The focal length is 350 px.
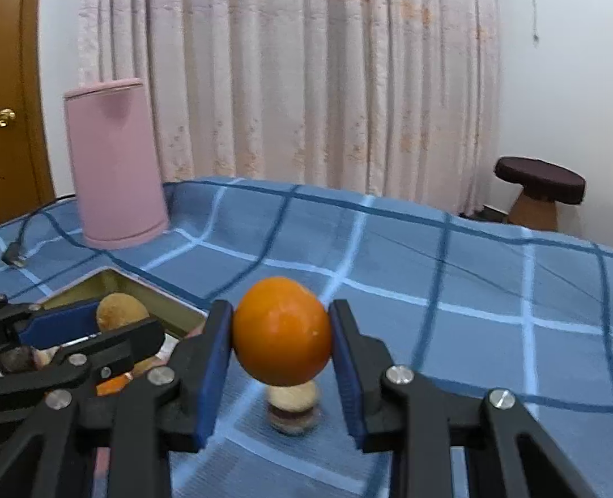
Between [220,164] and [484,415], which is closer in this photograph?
[484,415]

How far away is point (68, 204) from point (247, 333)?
0.580 metres

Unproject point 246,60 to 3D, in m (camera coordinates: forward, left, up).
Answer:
(1.073, 0.201, 0.656)

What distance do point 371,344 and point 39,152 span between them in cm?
120.9

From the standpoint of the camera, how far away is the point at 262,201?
465mm

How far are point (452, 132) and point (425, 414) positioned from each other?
216.9 cm

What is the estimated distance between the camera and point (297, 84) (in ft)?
3.946

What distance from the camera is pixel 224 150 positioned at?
1121 mm

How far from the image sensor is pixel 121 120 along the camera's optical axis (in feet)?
1.225

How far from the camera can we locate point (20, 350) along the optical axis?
0.204 m

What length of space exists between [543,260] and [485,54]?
217.7cm

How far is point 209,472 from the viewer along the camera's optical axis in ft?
0.575

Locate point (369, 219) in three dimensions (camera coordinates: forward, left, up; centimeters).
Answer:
(41.3, -7.6, 3.5)

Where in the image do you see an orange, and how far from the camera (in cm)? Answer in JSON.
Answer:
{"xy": [282, 331], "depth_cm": 10.4}

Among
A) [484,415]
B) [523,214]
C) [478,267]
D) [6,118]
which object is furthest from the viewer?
[523,214]

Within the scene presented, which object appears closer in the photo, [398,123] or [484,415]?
[484,415]

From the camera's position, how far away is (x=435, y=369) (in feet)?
0.844

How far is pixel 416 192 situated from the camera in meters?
1.889
